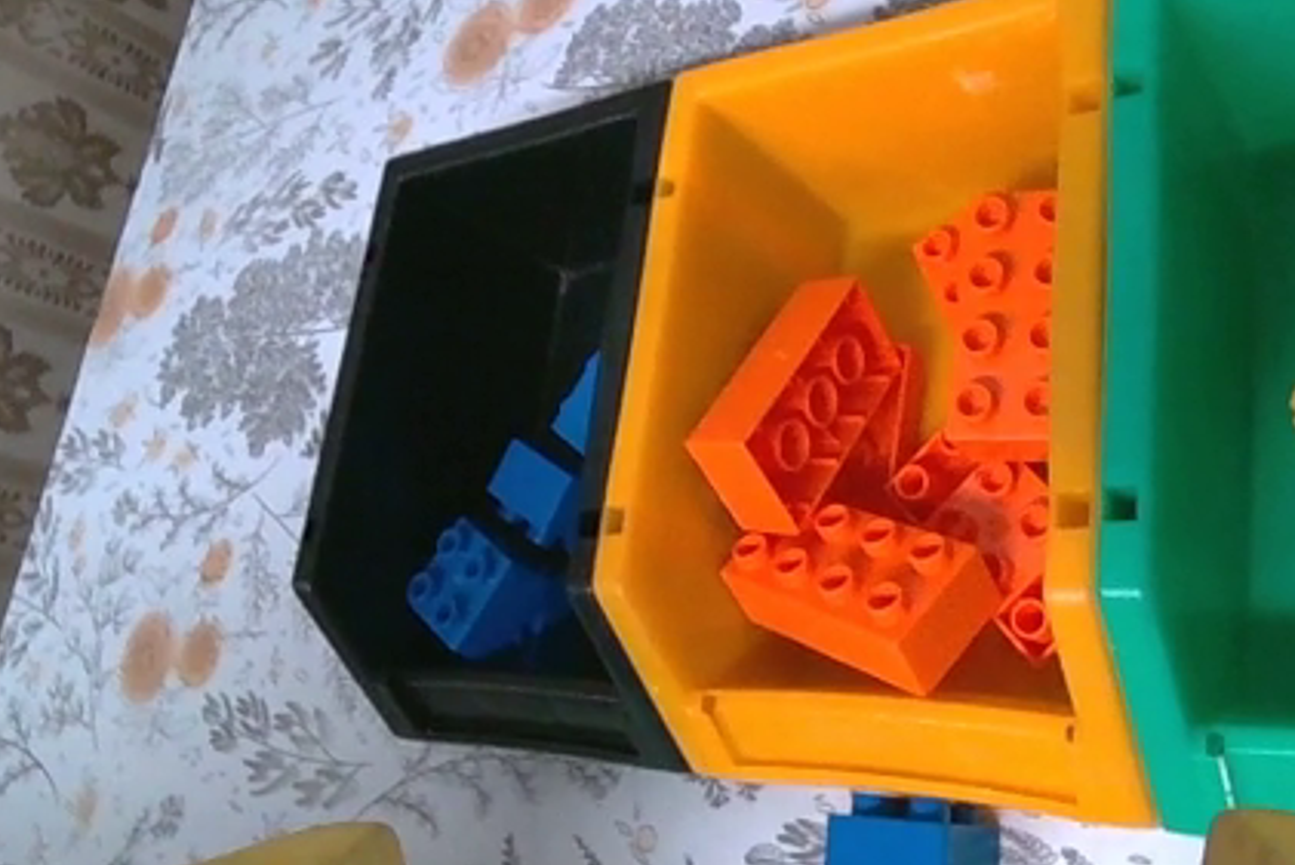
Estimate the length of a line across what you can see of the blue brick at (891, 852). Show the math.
Real span ~ 4.1 cm
Edge pixels: (829, 847), (997, 863)
Span in the image = sqrt((997 - 829)**2 + (863 - 847)**2) = 169 px
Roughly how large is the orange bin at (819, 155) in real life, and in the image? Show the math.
Real span ~ 18.0 cm
Edge pixels: (839, 35), (878, 788)
Span in the image = sqrt((878 - 839)**2 + (788 - 35)**2) = 754 px
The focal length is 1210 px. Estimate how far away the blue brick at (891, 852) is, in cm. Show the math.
Distance = focal length * real span / span in the image = 1210 * 4.1 / 169 = 29.4 cm
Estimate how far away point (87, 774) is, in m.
0.523
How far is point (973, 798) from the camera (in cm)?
26.7
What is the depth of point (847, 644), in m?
0.280
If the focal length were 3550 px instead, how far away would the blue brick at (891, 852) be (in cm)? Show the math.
Distance = focal length * real span / span in the image = 3550 * 4.1 / 169 = 86.1 cm
